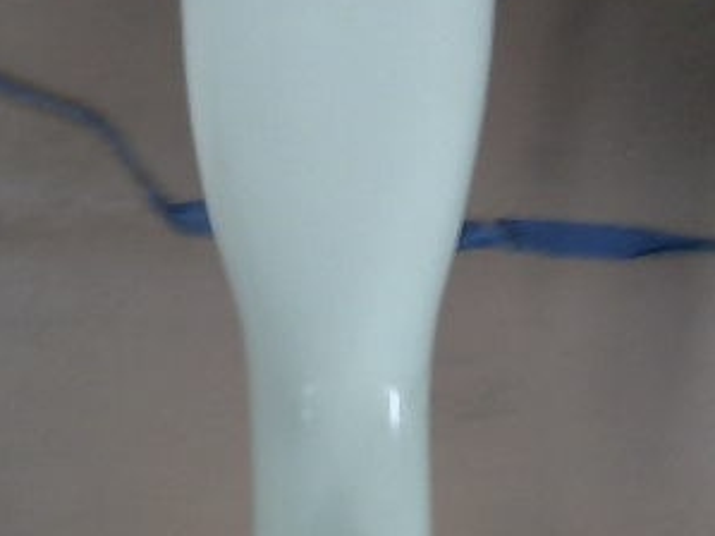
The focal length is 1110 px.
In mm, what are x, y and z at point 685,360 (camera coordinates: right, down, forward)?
(92, 26, 320)

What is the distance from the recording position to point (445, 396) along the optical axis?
31.3cm

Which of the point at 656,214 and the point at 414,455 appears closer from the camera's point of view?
the point at 414,455

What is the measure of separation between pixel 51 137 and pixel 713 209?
0.174 metres

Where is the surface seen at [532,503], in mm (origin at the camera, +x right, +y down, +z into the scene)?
(52, 70, 329)

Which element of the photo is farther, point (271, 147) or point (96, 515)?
point (96, 515)

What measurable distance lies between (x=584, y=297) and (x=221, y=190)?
181 mm

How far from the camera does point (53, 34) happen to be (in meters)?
0.266

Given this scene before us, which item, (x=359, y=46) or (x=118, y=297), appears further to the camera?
(x=118, y=297)

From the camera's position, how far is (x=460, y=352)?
12.17 inches

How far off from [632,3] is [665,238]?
0.207 feet

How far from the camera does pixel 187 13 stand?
0.145 meters

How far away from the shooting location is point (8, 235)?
28.0cm

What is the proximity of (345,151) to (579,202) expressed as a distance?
0.169 m

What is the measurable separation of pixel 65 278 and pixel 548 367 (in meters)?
0.135

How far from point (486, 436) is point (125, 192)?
0.124 metres

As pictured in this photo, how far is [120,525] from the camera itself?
0.312 m

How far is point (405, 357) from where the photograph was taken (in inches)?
5.76

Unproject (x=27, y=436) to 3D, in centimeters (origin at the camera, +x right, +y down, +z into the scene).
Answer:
(-9.1, 4.7, 29.9)

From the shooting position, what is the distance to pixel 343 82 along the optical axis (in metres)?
0.139

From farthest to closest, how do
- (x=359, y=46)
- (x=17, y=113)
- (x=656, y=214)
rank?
(x=656, y=214)
(x=17, y=113)
(x=359, y=46)

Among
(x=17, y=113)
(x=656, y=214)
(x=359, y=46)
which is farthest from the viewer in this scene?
(x=656, y=214)

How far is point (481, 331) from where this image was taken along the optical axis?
0.308 meters
